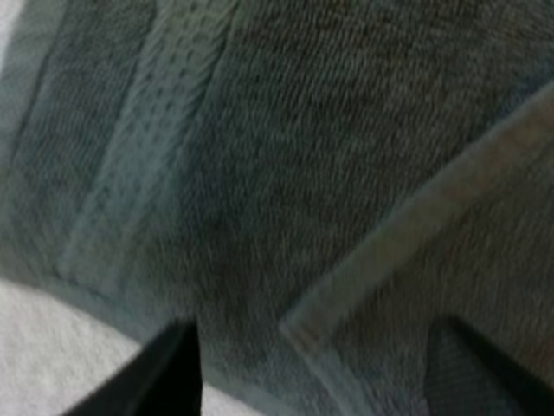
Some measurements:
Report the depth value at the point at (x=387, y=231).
about 17 centimetres

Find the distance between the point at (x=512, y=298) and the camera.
about 16 centimetres

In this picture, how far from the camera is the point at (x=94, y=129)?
about 18 centimetres

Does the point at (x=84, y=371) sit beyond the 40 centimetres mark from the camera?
no

